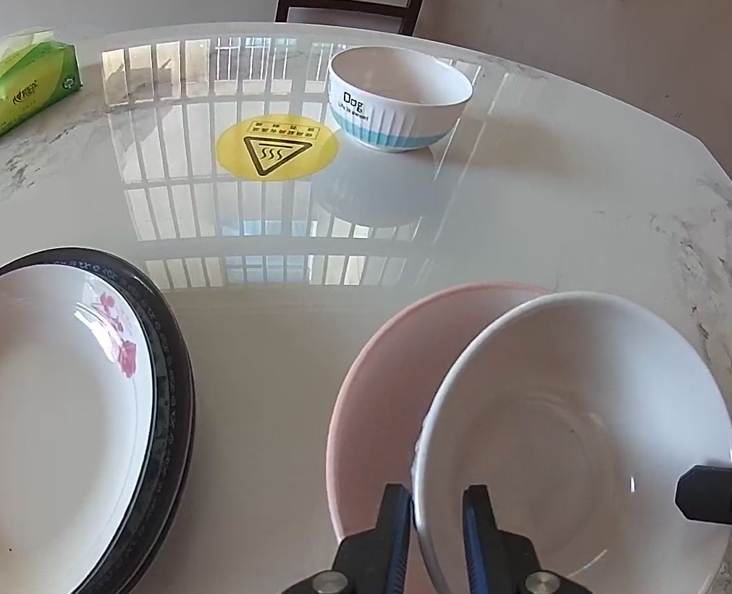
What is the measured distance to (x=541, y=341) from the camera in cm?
13.8

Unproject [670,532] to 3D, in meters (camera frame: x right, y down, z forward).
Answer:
(0.104, 0.078, 0.111)

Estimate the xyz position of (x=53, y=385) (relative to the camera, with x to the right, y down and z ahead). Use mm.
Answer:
(-159, 35, 181)

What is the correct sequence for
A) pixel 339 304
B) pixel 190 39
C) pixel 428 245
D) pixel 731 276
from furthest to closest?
pixel 190 39 > pixel 731 276 > pixel 428 245 > pixel 339 304

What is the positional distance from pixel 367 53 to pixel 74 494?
0.375m

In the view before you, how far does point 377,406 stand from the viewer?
13.6cm

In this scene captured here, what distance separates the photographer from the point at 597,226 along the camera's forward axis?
0.350 m

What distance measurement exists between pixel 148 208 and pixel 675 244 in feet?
1.524

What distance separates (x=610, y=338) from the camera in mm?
135

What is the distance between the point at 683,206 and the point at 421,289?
0.393 metres

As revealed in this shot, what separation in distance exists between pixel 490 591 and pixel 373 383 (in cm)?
7.9

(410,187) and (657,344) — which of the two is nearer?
(657,344)

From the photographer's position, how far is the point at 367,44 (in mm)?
506

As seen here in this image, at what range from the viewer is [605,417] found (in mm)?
141

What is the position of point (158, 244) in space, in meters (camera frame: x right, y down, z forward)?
(-0.132, -0.038, 0.261)

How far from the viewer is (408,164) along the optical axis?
0.346 m

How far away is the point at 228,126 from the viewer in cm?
34.8

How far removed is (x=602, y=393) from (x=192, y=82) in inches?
17.71

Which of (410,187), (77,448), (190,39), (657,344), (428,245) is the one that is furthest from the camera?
(190,39)

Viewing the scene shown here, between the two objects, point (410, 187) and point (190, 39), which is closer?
point (410, 187)

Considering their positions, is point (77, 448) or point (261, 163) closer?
point (77, 448)

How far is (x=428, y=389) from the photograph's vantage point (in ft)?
0.477

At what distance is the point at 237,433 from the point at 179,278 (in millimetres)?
102
